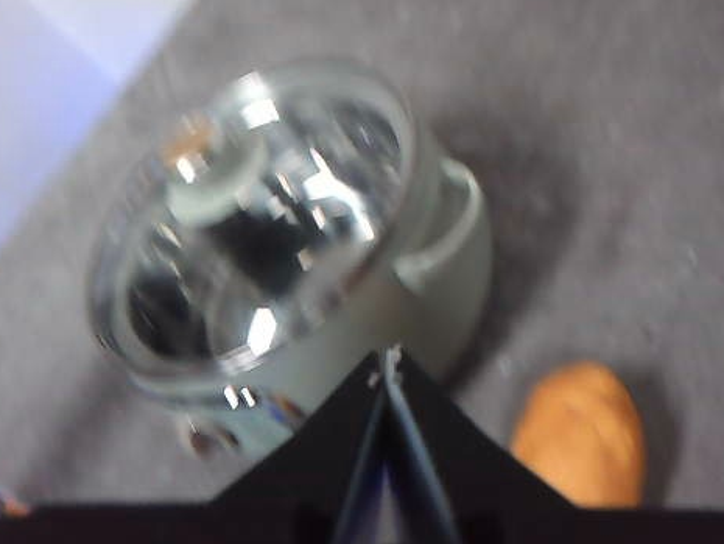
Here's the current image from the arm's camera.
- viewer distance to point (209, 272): 531 millimetres.
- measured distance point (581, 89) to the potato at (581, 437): 300 millimetres.
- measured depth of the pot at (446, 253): 359 millimetres.
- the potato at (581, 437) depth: 343 millimetres.
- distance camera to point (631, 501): 337 millimetres.
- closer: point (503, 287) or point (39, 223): Point (503, 287).
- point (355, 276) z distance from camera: 358 millimetres.
